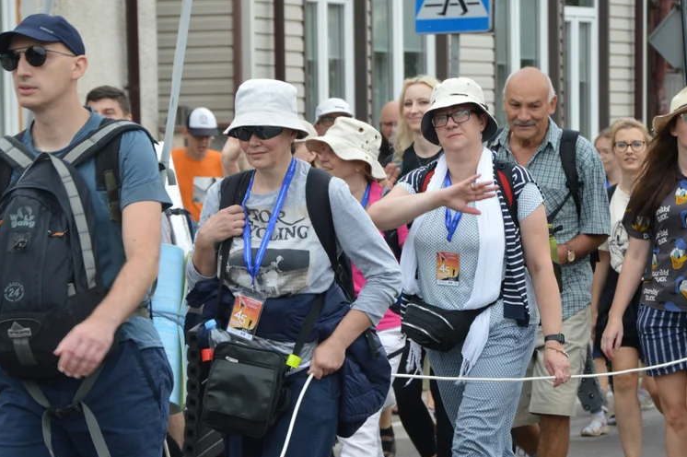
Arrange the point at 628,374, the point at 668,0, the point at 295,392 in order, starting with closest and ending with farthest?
the point at 295,392, the point at 628,374, the point at 668,0

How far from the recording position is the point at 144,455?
360 inches

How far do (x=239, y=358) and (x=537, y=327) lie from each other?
8.46 feet

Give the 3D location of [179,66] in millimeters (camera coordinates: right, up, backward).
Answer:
(-762, 749, -14977)

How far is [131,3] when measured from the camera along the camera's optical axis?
29206 millimetres

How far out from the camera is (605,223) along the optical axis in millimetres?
14496

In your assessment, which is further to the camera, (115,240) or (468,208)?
(468,208)

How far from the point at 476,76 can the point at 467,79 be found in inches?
1098

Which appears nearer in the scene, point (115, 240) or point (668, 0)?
point (115, 240)

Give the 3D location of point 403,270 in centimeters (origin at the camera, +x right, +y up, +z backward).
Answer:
(24, -16, -1262)

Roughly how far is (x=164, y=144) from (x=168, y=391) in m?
5.70

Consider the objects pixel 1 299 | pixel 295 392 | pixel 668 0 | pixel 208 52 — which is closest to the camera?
pixel 1 299

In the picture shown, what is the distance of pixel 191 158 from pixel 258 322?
46.4 ft

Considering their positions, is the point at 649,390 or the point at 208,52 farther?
the point at 208,52

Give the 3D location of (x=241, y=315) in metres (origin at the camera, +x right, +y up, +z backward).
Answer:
(-0.33, -0.28, -10.50)

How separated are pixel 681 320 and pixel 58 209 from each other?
5787 mm

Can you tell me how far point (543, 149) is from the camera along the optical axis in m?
14.7

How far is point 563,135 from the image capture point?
14.7 meters

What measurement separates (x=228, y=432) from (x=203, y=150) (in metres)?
14.3

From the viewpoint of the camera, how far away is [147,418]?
361 inches

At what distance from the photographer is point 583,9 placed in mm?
44118

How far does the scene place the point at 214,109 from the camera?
110ft

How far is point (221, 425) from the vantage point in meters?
10.2
